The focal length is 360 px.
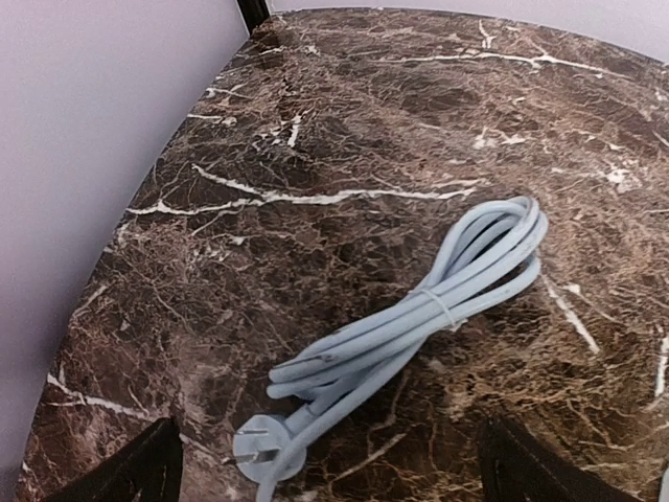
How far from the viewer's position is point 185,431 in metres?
0.185

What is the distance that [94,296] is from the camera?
9.73 inches

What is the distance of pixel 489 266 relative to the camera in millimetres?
163

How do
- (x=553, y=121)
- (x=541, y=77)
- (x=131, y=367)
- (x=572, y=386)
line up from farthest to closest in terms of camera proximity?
(x=541, y=77) > (x=553, y=121) > (x=131, y=367) > (x=572, y=386)

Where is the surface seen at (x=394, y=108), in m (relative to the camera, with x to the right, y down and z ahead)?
(0.057, -0.120, 0.278)

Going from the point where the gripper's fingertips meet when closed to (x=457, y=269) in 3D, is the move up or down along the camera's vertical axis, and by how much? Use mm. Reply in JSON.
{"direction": "up", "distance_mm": 45}

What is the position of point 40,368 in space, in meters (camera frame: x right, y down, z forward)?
(-0.244, 0.099, 0.227)

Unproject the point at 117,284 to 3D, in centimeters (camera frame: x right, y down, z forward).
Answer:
(-16.2, 2.5, 24.7)

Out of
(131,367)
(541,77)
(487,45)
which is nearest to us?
(131,367)

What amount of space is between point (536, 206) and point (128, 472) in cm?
20.9

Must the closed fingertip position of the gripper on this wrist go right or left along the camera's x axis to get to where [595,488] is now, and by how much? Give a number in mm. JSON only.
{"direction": "right", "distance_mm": 53}

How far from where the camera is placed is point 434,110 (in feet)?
0.886

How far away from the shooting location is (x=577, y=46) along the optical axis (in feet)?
0.958

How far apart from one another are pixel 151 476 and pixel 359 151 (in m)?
0.243

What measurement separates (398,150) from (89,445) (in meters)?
0.311

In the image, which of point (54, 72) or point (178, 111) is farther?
point (178, 111)

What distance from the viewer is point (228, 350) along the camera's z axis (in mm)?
206

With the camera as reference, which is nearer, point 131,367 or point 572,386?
point 572,386

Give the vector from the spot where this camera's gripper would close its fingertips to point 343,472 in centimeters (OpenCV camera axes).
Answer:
(0.7, 5.9, 6.9)

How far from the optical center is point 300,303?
0.212 meters

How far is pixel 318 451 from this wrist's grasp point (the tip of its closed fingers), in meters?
0.092

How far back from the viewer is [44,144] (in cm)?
22.9

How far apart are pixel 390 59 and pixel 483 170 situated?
0.165 m

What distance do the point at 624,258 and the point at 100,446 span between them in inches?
14.72

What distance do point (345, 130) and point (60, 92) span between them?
25.6 cm

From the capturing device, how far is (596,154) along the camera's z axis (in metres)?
0.221

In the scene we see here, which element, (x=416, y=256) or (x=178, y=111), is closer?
(x=416, y=256)
